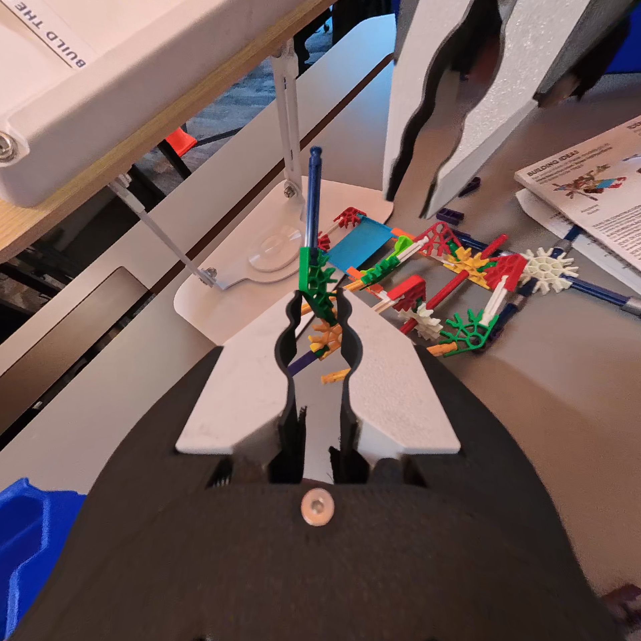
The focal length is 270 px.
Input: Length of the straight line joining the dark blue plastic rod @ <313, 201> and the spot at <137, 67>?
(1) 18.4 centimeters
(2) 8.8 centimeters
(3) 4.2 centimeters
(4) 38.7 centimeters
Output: 2
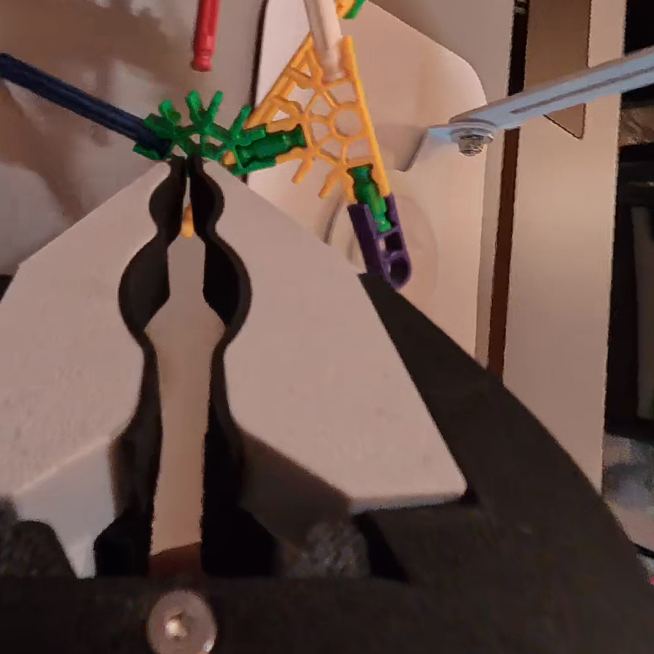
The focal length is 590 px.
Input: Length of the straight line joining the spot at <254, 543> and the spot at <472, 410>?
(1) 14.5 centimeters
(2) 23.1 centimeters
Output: 1
